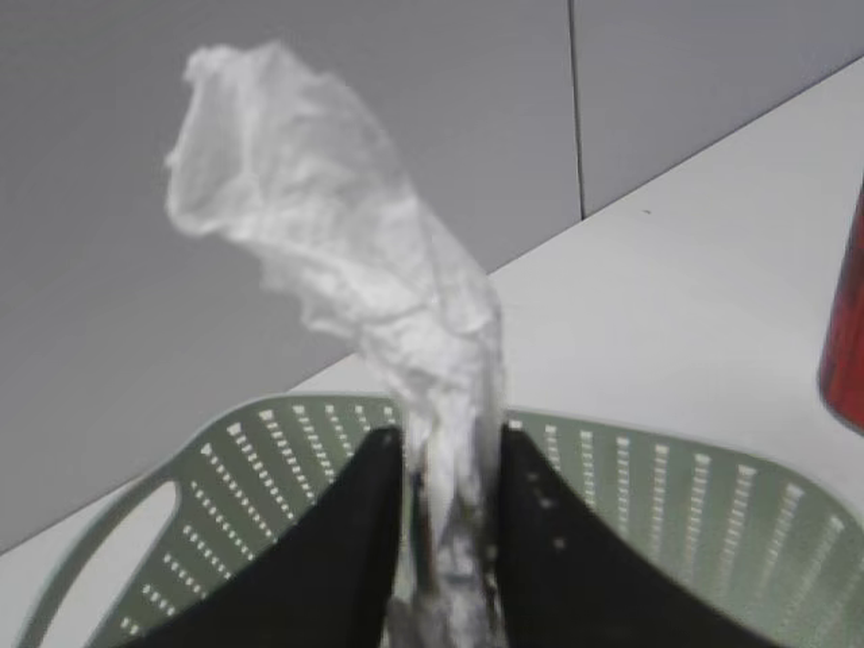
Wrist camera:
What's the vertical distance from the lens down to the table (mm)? It's 257 mm up.
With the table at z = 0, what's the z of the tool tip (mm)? I'd estimate 156 mm.
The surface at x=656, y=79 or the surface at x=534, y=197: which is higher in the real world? It's the surface at x=656, y=79.
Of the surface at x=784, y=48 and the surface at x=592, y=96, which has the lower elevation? It's the surface at x=784, y=48.
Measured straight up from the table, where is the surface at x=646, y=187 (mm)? Its height is 0 mm.
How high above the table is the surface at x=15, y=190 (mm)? Its height is 155 mm.
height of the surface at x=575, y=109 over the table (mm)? Its height is 78 mm.
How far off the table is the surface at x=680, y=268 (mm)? It's 0 mm up.
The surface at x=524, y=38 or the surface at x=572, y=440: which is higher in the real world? It's the surface at x=524, y=38.
